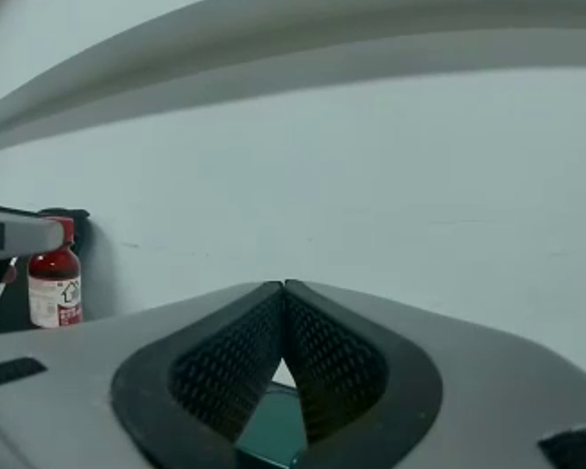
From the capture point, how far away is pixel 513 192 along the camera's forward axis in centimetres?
40.3

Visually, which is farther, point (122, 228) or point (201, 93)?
point (122, 228)

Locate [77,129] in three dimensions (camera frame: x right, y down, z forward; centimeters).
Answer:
(-73.4, -30.5, 71.7)

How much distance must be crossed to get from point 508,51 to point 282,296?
2.025ft

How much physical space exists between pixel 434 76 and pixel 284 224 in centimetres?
41.1

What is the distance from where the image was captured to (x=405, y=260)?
467mm

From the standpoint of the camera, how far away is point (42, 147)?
80.0 centimetres

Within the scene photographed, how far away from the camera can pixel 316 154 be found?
1.631 ft

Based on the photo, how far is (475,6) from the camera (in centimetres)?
36.4

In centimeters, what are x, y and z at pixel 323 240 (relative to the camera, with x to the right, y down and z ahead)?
(5.6, 1.2, 50.6)

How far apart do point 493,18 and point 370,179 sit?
441mm

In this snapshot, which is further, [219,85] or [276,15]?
[219,85]

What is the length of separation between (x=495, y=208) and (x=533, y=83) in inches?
10.26

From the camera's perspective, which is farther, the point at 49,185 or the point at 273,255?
the point at 49,185

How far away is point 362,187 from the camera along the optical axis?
1.567 feet

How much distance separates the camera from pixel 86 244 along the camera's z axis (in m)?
0.710

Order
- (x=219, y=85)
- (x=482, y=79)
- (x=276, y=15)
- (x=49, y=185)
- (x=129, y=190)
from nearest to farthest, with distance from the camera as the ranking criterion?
(x=482, y=79), (x=276, y=15), (x=219, y=85), (x=129, y=190), (x=49, y=185)

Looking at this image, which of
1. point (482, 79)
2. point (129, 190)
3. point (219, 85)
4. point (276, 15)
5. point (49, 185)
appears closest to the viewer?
point (482, 79)

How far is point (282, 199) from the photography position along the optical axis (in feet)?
1.718

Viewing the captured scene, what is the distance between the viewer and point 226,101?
54.5 centimetres

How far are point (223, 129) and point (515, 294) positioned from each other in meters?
0.659

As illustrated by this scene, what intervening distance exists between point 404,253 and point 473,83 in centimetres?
34.5

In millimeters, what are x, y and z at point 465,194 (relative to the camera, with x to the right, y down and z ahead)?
(300, -55, 428)
